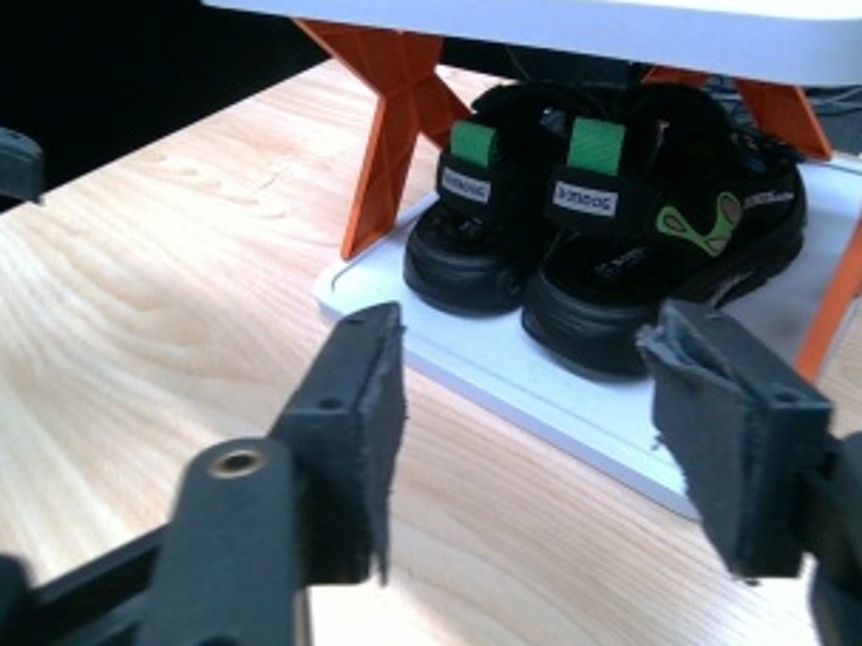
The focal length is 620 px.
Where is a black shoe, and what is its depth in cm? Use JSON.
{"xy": [676, 205], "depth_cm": 24.9}
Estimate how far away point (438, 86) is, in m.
0.35
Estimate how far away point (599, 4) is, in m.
0.15
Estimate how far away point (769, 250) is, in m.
0.28
